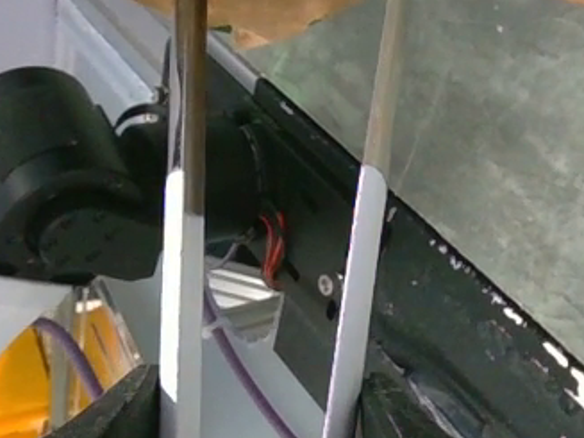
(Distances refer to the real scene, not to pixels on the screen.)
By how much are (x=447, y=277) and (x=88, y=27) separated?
0.368 m

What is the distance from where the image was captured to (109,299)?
63.1 centimetres

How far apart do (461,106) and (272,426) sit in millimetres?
220

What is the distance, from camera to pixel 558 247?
26.4 cm

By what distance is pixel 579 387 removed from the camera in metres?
0.262

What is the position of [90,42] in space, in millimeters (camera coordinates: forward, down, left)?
(566, -125, 144)

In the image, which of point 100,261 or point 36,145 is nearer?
point 36,145

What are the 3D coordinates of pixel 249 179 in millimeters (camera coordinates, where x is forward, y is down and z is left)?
(378, -18, 21)

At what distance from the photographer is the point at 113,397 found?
12.6 cm

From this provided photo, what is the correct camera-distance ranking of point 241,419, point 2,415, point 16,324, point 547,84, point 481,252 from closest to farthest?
point 547,84 → point 481,252 → point 16,324 → point 241,419 → point 2,415

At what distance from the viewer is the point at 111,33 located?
54.4 centimetres

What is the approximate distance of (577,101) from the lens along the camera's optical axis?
250 millimetres

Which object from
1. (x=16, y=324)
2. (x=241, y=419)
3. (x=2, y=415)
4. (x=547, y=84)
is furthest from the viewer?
(x=2, y=415)

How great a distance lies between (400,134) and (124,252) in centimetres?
12.8

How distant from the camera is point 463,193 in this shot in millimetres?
296

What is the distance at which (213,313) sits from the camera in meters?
0.469

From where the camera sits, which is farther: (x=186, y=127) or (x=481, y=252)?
(x=481, y=252)

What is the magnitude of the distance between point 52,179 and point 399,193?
139 millimetres

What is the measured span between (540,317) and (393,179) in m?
0.088

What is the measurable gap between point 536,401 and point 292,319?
14.9 centimetres

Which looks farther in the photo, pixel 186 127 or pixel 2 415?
pixel 2 415

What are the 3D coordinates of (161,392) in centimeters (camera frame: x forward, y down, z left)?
(12.6, 2.9, 2.1)

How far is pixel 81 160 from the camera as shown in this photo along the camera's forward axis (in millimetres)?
310
